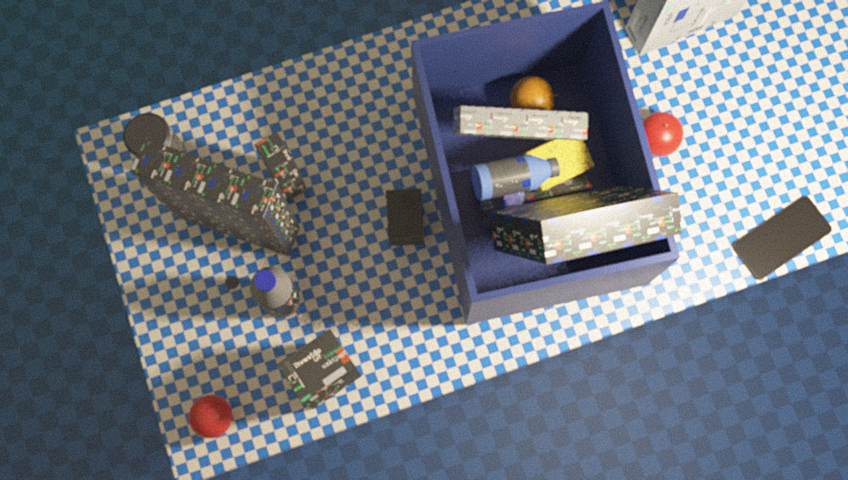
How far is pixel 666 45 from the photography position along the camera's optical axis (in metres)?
1.736

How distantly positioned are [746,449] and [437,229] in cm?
124.7

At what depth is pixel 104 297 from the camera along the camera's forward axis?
2.587 m

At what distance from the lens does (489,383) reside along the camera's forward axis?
253.5cm

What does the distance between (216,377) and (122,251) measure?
0.854ft

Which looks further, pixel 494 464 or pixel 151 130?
pixel 494 464

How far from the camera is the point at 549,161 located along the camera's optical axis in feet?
4.939

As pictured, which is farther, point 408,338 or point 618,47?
point 408,338

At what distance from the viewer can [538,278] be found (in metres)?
1.645

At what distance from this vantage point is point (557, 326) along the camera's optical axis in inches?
64.21

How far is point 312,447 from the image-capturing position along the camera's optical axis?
2.502 m

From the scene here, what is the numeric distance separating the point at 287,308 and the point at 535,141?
1.619 ft

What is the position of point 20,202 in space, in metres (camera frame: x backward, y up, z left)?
(-2.642, 0.097, 1.044)

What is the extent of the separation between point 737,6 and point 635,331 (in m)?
1.060

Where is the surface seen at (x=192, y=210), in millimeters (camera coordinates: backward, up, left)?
(-1552, 45, 352)

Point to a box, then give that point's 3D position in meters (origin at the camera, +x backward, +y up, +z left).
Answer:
(519, 123), at (-1.518, 0.173, -0.142)

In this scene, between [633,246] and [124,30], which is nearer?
[633,246]

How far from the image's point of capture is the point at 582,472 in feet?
8.158
